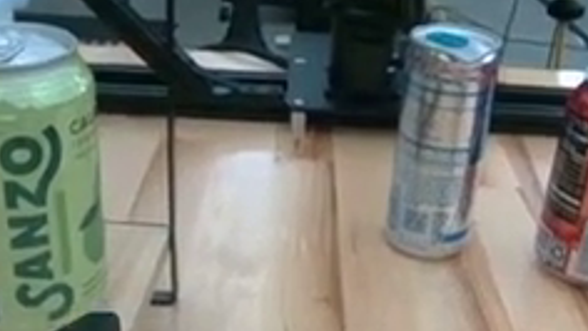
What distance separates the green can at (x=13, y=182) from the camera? approximately 30.1 centimeters
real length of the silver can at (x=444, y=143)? approximately 14.3 centimeters
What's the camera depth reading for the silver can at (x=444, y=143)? approximately 46.8 centimeters
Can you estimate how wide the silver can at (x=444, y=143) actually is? approximately 5.1 centimeters
